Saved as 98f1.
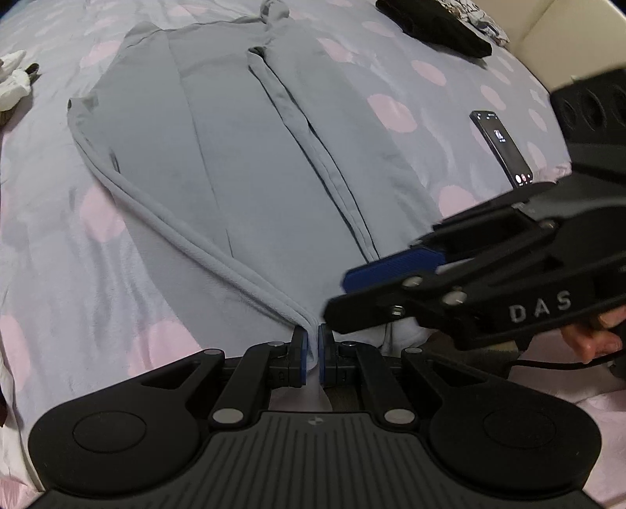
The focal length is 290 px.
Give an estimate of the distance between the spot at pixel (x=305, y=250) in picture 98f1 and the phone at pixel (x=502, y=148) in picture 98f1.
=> 36.6 centimetres
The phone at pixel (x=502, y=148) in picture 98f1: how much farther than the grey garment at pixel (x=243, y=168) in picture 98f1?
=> 12.3 centimetres
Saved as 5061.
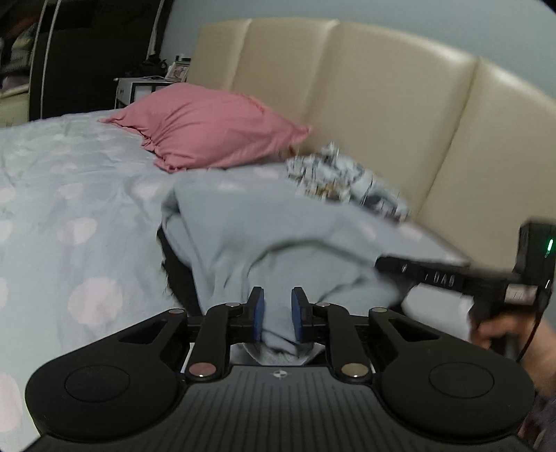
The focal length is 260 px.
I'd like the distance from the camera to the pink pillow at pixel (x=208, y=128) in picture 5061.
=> 59.6 centimetres
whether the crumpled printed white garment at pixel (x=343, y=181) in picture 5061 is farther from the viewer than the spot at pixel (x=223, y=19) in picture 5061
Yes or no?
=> no
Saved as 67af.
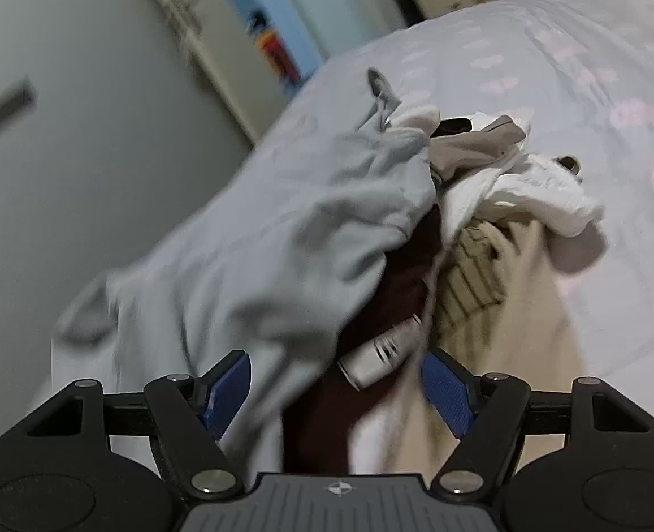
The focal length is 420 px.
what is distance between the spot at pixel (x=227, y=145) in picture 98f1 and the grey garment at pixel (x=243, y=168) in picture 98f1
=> 3.1 centimetres
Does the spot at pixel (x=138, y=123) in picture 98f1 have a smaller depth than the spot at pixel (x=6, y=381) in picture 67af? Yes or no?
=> yes
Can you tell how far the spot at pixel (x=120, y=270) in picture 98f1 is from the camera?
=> 18.5 centimetres
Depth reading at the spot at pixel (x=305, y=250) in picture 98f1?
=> 22.7 centimetres
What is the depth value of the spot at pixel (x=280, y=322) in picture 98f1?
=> 20.1 centimetres
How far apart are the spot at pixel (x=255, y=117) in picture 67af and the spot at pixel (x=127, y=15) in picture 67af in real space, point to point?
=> 88.0 centimetres
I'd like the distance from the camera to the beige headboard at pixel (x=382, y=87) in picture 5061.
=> 61.9 centimetres
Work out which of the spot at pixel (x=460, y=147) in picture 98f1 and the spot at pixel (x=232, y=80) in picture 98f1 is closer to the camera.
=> the spot at pixel (x=232, y=80) in picture 98f1
